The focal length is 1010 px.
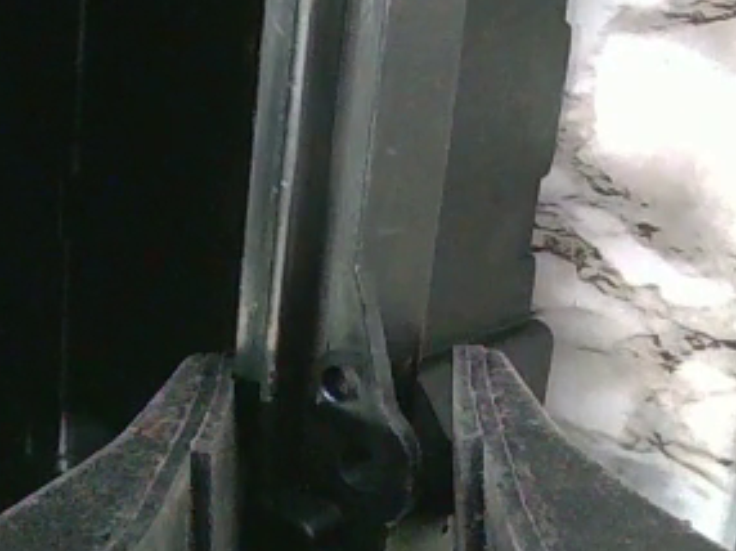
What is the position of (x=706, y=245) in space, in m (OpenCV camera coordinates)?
(0.071, -0.006, 0.210)

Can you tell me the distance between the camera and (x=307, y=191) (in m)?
0.12

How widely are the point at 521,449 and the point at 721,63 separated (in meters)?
0.13

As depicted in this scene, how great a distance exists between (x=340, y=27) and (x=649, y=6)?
113mm

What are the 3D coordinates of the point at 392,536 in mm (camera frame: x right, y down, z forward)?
(3, 33, 128)

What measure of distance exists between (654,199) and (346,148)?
114 mm

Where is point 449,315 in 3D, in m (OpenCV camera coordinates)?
(0.012, 0.006, 0.154)

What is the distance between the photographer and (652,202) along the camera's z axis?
0.21 meters

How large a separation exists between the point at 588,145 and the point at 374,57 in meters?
0.12

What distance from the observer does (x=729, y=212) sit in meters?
0.21

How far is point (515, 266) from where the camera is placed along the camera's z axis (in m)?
0.18

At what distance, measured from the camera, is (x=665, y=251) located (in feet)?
0.71

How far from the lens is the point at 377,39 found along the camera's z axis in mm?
114

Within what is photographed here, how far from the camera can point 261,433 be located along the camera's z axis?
119mm

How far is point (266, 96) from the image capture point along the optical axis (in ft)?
0.39

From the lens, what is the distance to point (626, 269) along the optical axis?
0.22m

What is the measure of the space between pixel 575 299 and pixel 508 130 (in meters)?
0.08
